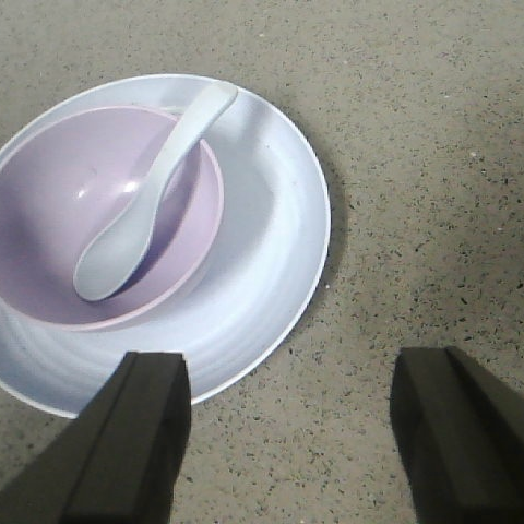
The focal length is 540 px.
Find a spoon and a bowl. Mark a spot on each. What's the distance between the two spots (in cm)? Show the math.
Spoon: at (149, 186), depth ≈ 30.8 cm
Bowl: at (39, 186), depth ≈ 32.5 cm
Offset in the image plane ≈ 6.9 cm
Depth offset = 32.5 − 30.8 = 1.7 cm
Distance = √(offset in the image plane² + depth offset²) = √(6.9² + 1.7²) = 7.1 cm
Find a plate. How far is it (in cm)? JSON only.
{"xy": [269, 274], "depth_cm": 32.2}
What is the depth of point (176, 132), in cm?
29.9
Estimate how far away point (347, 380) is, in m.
0.299
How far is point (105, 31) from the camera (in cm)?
43.7
